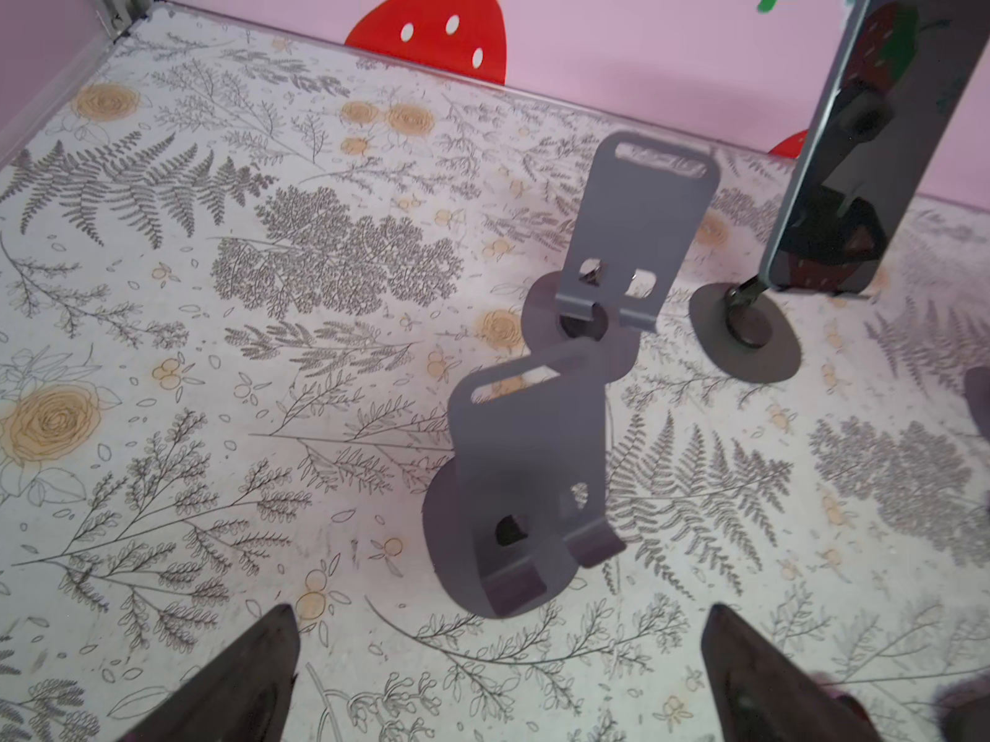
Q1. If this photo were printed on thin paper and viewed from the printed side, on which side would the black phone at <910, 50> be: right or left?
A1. right

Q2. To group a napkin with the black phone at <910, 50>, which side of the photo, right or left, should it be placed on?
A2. right

